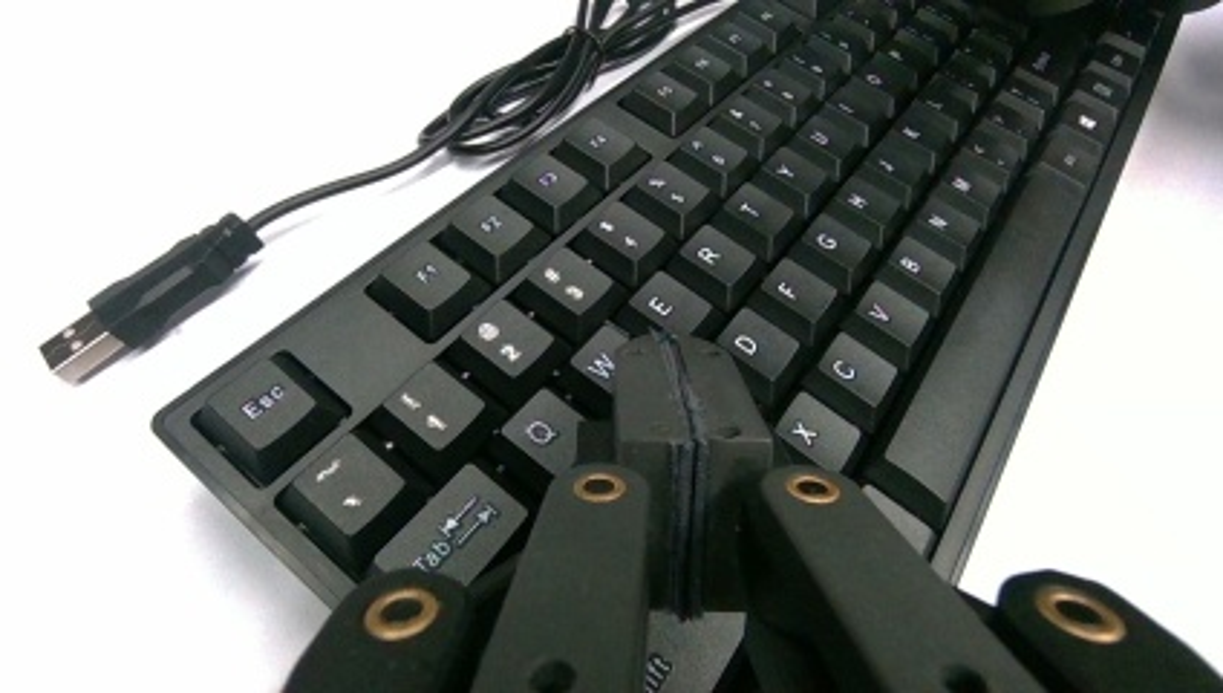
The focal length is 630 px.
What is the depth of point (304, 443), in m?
0.107
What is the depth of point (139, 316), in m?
0.129
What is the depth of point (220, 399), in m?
0.107
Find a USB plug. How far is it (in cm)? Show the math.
Pixel: (145, 301)
Endpoints: (135, 275), (169, 326)
Span in the image = √((169 − 135)² + (326 − 275)²) = 61 px
Actual span ≈ 1.3 cm
Distance from the camera = focal length × actual span / span in the image = 630 × 1.3 / 61 = 13.4 cm
